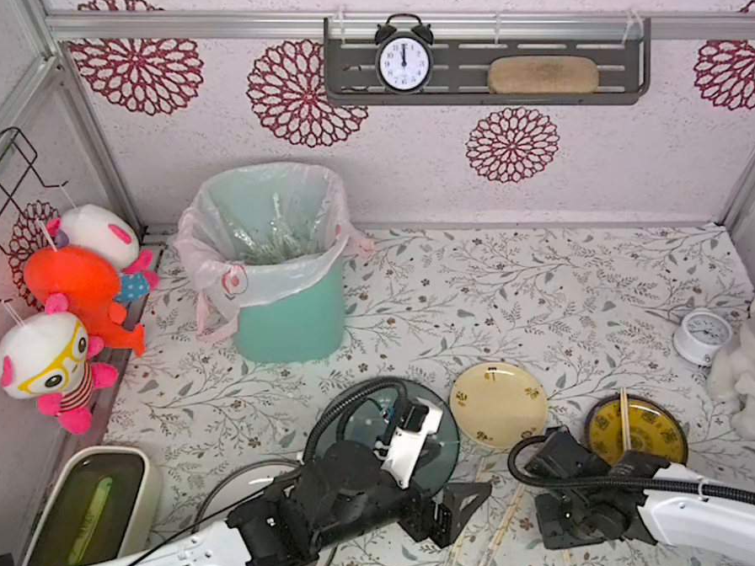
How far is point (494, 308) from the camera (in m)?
1.12
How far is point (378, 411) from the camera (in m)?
0.66
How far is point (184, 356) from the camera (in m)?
1.05
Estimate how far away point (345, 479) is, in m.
0.58
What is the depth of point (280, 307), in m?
0.85
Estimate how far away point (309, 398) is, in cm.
99.9
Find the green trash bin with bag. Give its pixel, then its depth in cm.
(262, 255), 101.5 cm
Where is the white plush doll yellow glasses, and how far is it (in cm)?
(48, 358), 80.5 cm
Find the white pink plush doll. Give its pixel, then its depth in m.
(139, 276), 1.064 m
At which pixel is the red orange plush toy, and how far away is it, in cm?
(67, 270), 90.8 cm
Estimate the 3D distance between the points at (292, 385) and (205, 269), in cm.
27.2
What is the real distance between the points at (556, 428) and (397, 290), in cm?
49.7
